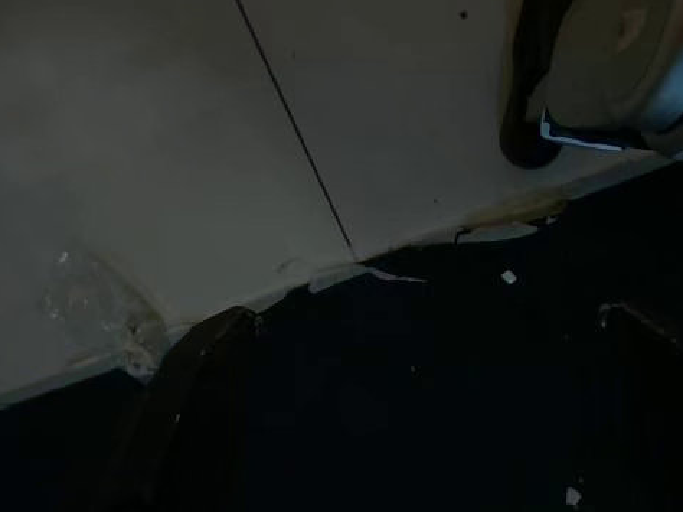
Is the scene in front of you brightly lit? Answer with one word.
No
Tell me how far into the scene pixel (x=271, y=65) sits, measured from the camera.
23.5in.
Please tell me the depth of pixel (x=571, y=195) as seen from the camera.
23.9in.
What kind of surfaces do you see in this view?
There is a pale, smooth surface with a seam in it, next to a very dark area.
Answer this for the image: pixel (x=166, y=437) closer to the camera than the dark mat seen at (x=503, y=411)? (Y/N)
Y.
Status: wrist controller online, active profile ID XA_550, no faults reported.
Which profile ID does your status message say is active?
The active profile ID is XA_550.
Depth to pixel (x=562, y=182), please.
23.7in.
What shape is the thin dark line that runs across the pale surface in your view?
It is a straight line.
